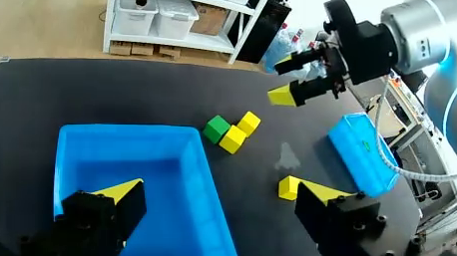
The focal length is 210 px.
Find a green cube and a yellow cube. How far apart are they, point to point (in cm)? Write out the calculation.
Green cube: pixel (216, 128), depth ≈ 33.6 cm
Yellow cube: pixel (233, 137), depth ≈ 33.5 cm
Gap across the image ≈ 3.3 cm
Depth gap = 33.6 - 33.5 = 0.1 cm
Straight-line distance = sqrt(gap across the image^2 + depth gap^2) = sqrt(3.3^2 + 0.1^2) = 3.3 cm
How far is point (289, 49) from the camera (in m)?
1.815
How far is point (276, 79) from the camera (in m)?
0.581
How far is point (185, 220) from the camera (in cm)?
24.2
